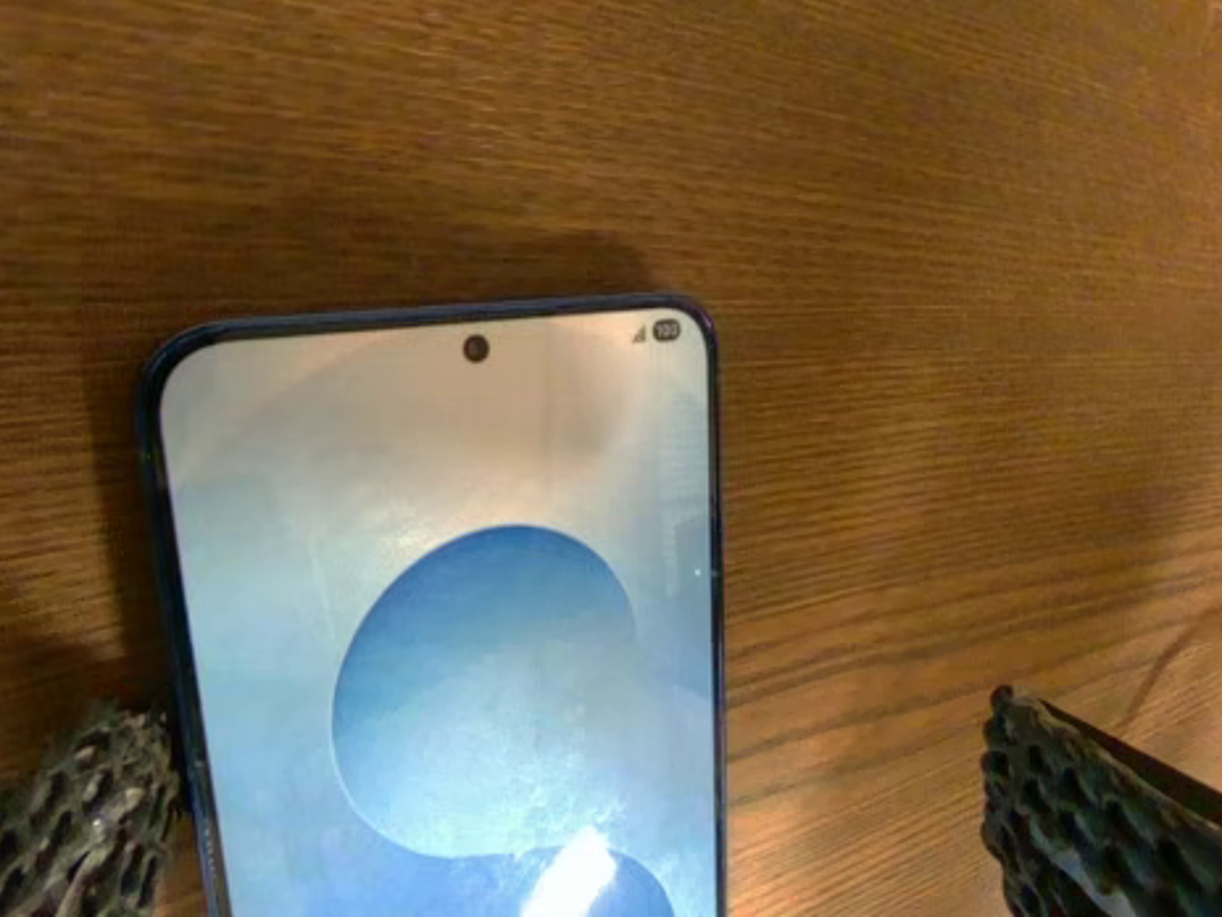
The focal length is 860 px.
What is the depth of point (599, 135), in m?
0.120
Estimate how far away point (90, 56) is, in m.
0.087
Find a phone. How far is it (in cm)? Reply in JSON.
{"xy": [446, 602], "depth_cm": 10.4}
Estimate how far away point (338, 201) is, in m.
0.102
